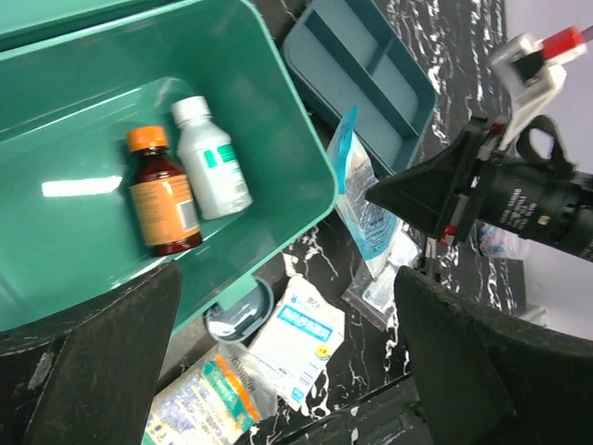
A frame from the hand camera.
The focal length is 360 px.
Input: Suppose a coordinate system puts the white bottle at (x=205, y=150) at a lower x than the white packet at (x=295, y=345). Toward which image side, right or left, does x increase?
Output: right
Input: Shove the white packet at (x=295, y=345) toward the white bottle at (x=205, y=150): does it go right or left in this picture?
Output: left
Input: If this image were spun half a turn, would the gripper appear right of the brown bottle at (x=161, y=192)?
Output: no
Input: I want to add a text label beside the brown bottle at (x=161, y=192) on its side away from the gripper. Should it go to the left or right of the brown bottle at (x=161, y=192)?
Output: left
